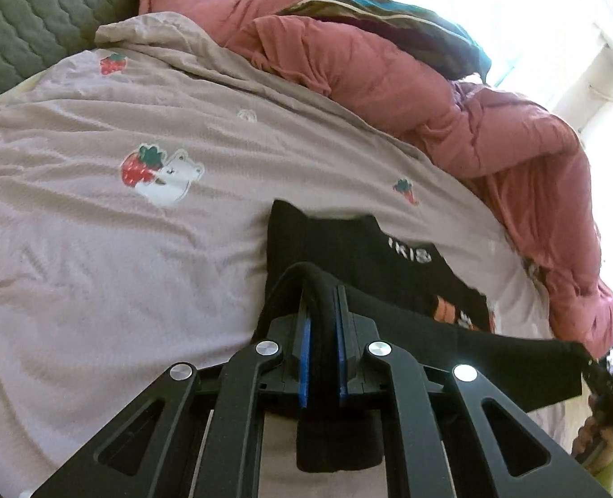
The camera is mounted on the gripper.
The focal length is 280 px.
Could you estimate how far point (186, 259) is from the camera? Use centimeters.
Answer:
I'd say 23.6 cm.
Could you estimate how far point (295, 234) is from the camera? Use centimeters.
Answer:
I'd say 29.3 cm.
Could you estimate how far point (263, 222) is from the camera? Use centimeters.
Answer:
I'd say 30.8 cm.
